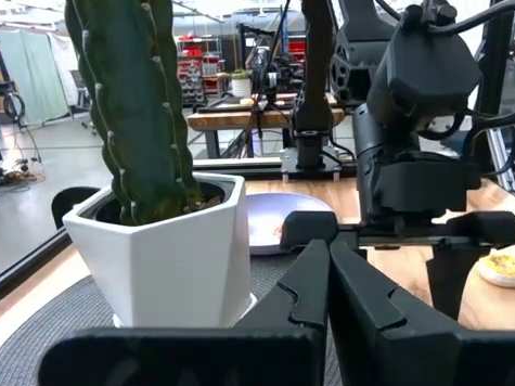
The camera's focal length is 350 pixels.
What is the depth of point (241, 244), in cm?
29.9
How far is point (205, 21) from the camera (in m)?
3.740
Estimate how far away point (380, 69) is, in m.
0.252
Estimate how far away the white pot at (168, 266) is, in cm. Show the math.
True size ≈ 12.5 cm
Edges: (85, 262), (248, 246)
Size in the image = √((248 − 85)² + (262 − 246)²) = 164 px
Distance = focal length × true size ÷ size in the image = 350 × 12.5 ÷ 164 = 26.7 cm
